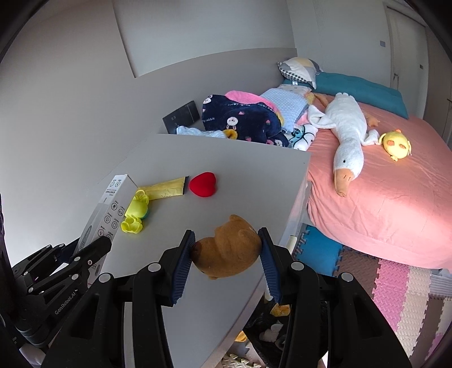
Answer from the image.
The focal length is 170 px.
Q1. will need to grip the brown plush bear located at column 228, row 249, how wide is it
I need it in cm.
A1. 3.0 cm

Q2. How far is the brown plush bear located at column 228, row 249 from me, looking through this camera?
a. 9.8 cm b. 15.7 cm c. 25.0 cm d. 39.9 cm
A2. a

